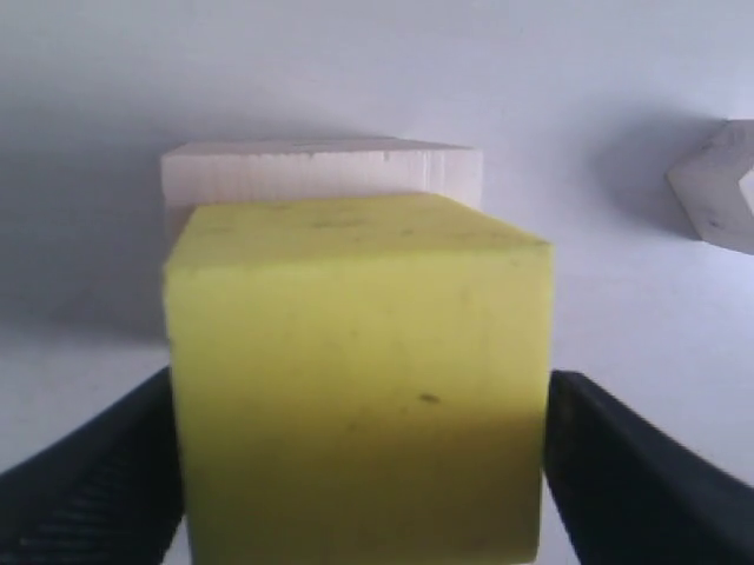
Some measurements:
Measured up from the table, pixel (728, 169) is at 28 millimeters.
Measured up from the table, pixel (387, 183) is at 81 millimeters.
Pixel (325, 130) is 0 millimeters above the table.
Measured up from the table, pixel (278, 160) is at 79 millimeters.
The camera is 219 millimeters above the table.
